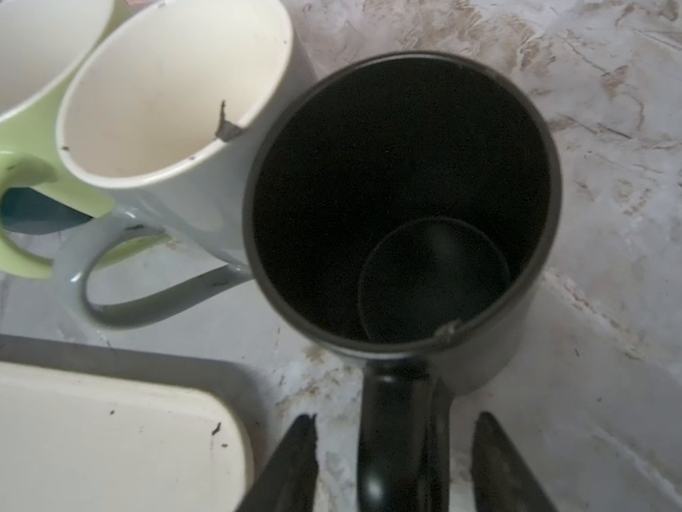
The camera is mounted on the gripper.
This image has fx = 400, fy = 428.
- Which half of the photo would you search to find the mug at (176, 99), left or right?
- left
- If a grayscale depth render shows close things white and distant things black, which would be blacker, the handle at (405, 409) or the mug?
- the mug
- If the frame were rotated by two half-turns, where would the mug sit relative to the handle, right or left?
- left
